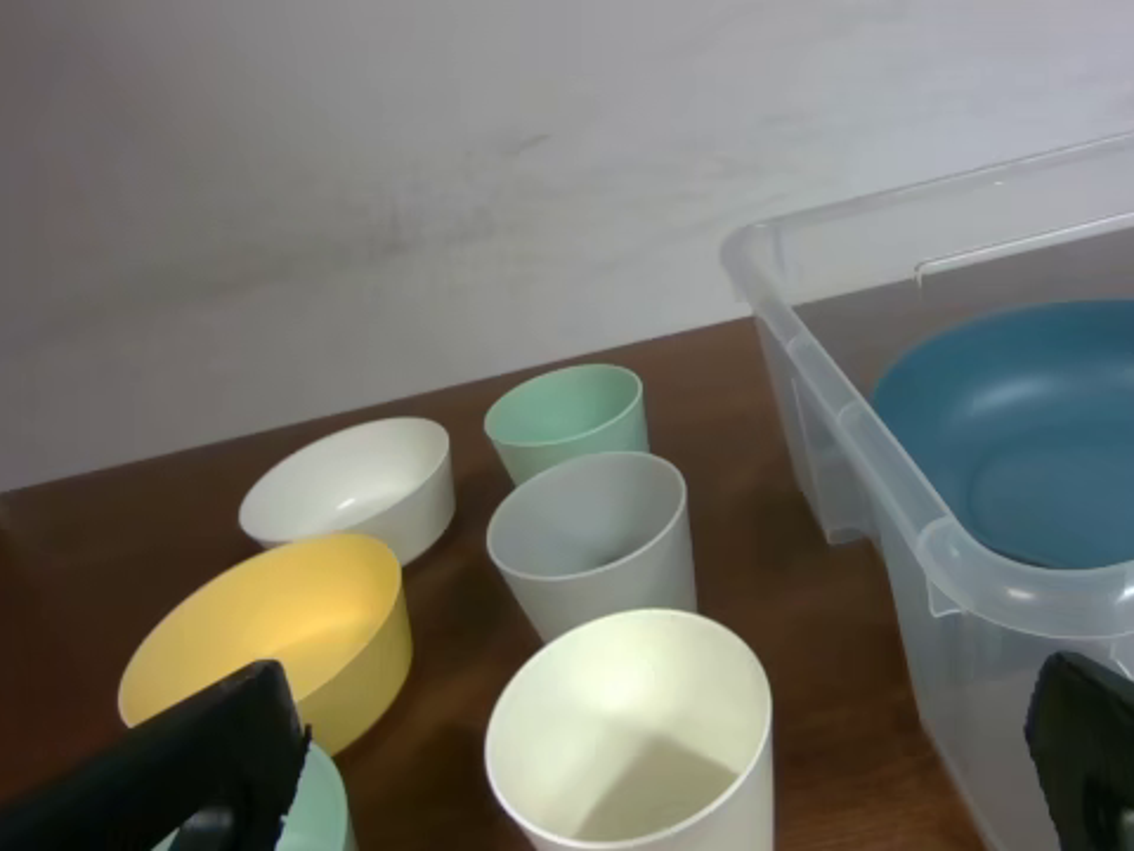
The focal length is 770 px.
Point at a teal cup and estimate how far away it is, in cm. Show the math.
Position in the image: (568, 414)
Edges: (490, 439), (641, 399)
Apparent size = √((641 − 490)² + (439 − 399)²) = 156 px
Actual size ≈ 7.6 cm
Distance = focal length × actual size ÷ apparent size = 770 × 7.6 ÷ 156 = 37.5 cm
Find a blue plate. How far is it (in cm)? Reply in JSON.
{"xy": [1121, 429], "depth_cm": 35.9}
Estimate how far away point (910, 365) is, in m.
0.37
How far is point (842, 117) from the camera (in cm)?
56.4
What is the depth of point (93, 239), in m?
0.55
